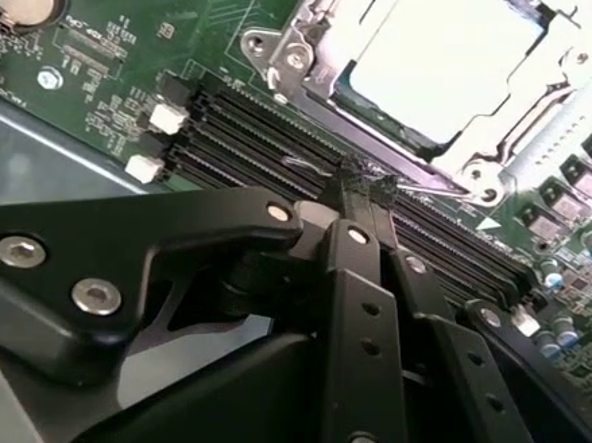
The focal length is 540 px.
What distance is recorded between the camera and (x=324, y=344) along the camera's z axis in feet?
0.267

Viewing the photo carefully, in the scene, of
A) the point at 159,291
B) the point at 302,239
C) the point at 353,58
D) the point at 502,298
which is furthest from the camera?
the point at 502,298

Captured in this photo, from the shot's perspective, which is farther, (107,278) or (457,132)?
(457,132)

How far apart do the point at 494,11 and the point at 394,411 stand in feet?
0.396

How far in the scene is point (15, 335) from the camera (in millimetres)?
69

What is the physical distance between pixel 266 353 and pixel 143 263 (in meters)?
0.023

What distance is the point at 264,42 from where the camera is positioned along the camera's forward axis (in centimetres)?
16.5

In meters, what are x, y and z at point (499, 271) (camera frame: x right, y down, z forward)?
(0.077, 0.019, 0.200)

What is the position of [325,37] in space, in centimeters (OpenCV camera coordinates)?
(0.9, -5.4, 15.7)

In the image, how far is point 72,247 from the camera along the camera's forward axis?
0.079 m

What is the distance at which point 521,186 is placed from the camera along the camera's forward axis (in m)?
0.183

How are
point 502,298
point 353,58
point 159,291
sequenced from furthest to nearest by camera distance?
1. point 502,298
2. point 353,58
3. point 159,291

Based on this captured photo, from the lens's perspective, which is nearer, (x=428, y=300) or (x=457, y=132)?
(x=428, y=300)

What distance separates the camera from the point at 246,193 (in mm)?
115

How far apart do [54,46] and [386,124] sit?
10.8 centimetres

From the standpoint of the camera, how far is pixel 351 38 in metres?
0.156

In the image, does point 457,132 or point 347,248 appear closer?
point 347,248

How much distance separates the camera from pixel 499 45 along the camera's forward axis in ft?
0.499

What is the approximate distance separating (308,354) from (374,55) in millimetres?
102

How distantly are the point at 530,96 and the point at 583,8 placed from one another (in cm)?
2.7

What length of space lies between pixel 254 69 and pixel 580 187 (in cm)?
11.3

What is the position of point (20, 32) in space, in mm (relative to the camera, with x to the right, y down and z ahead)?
(-84, -58, 166)

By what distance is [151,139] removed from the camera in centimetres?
16.7
